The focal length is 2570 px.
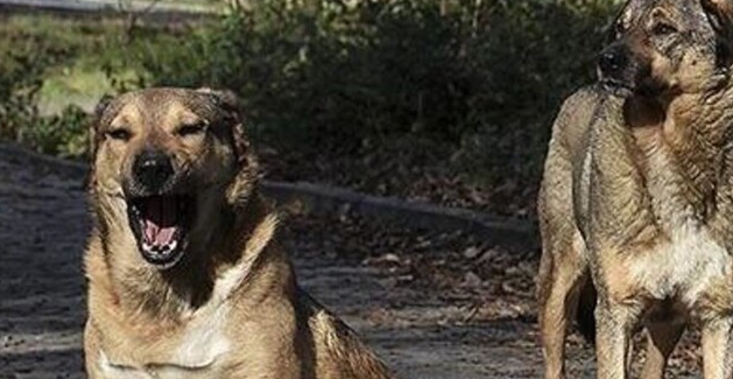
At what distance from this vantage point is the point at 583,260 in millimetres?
8906

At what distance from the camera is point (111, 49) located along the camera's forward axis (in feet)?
101

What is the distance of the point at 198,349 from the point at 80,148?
16216 millimetres

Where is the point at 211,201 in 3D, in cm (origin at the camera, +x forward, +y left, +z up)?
(658, 39, -3)

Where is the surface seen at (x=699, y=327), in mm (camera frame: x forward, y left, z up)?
(8289, -1081, -447)

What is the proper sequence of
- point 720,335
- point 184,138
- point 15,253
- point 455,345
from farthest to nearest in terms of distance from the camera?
point 15,253
point 455,345
point 720,335
point 184,138

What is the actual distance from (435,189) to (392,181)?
2.12ft

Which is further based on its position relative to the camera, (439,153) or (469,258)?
(439,153)

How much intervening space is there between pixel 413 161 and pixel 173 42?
10.2 meters

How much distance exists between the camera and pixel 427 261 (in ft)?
52.2

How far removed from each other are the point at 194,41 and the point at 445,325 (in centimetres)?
1296

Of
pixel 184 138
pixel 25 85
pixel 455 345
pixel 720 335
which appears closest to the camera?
pixel 184 138

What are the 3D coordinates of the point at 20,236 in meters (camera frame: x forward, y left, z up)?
(16.71, 2.23, -0.30)

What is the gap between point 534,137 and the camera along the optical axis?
721 inches

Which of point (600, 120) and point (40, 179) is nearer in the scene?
point (600, 120)

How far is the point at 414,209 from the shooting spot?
17308 mm

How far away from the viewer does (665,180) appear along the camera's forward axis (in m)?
8.18

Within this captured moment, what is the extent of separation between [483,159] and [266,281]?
11.9 metres

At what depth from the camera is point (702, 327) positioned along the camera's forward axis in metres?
8.23

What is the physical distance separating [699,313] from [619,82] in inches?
31.4

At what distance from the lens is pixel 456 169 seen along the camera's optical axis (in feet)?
60.9

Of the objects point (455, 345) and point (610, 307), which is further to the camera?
point (455, 345)

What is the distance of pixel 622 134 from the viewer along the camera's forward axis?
27.5 feet
